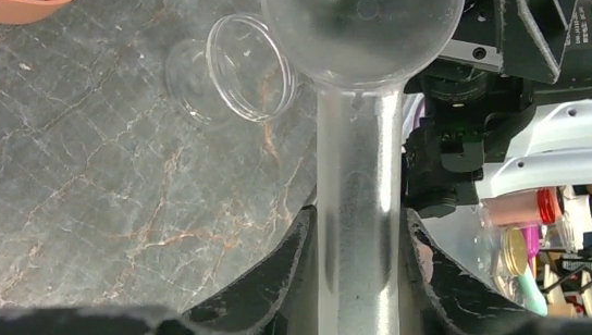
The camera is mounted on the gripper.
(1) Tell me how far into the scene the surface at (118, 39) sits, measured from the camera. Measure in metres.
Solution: 0.353
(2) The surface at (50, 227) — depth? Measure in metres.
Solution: 0.297
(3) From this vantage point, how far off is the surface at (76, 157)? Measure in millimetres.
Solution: 316
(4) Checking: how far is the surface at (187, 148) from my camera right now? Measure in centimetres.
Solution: 38.0
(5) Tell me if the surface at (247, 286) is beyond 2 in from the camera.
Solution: yes
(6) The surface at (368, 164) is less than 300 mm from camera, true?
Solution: yes
